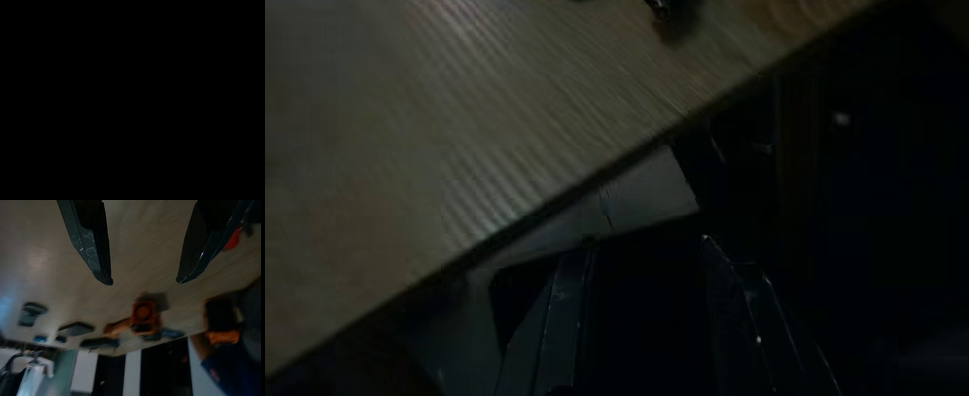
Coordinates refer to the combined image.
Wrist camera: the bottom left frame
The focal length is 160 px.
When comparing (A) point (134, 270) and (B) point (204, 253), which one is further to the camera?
(A) point (134, 270)

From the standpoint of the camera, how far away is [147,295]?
36.9 centimetres

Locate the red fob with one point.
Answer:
(233, 239)

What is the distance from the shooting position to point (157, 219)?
7.69 inches

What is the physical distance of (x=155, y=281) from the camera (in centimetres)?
31.4

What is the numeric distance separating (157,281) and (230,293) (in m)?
0.169

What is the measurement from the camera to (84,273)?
0.993 feet

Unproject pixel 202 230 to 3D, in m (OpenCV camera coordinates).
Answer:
(0.032, -0.031, 0.072)

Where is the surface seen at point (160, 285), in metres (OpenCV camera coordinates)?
(0.061, -0.030, 0.329)

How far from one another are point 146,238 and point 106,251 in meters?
0.157

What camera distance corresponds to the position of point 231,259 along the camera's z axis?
25.3 cm

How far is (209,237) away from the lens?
0.069 metres

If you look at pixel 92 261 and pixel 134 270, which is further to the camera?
pixel 134 270

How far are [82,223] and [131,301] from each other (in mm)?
333

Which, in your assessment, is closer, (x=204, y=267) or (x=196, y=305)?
(x=204, y=267)

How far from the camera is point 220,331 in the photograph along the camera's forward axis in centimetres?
34.6

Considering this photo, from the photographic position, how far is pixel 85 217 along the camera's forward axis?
0.066 m

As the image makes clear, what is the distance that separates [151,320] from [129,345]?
493 millimetres
